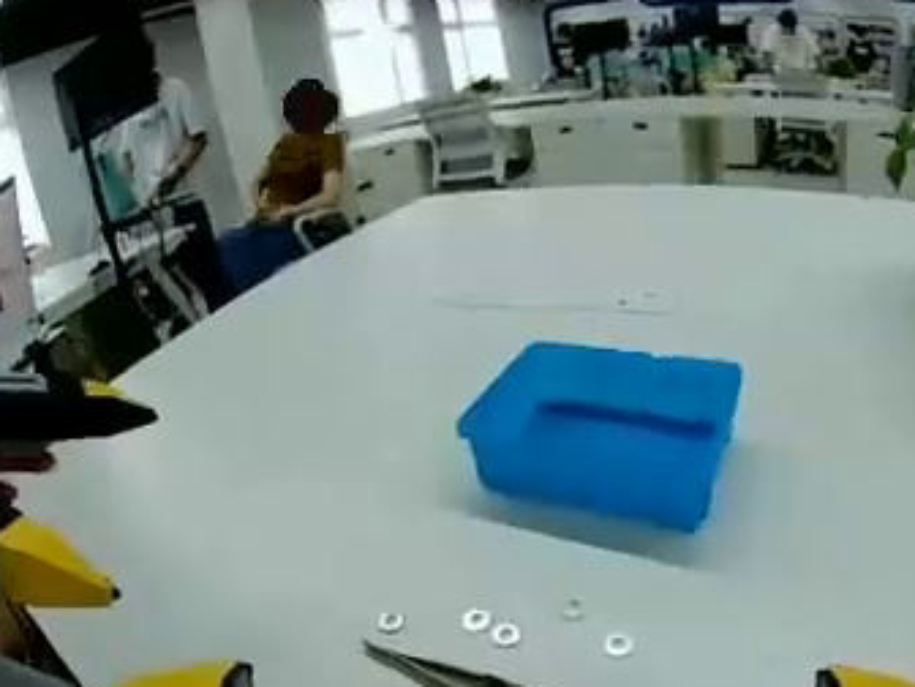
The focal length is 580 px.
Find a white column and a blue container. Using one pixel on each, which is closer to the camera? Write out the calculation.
White column: pixel (262, 25), depth ≈ 340.7 cm
Blue container: pixel (608, 432), depth ≈ 42.0 cm
Depths: 42.0 < 340.7
Answer: blue container
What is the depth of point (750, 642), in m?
0.26
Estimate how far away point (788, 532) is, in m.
0.31
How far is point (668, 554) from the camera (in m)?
0.32
